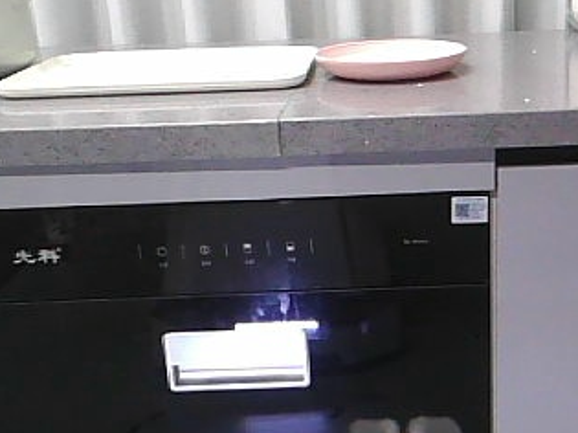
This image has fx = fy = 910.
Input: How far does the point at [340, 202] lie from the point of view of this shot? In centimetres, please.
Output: approximately 98.4 centimetres
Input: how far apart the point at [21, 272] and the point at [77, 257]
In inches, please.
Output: approximately 2.6 inches
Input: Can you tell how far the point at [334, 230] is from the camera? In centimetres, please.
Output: approximately 99.6 centimetres
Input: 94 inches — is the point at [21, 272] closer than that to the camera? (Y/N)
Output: Y
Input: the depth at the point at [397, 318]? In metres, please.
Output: approximately 1.023 metres
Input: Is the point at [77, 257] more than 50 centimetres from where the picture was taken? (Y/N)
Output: Y
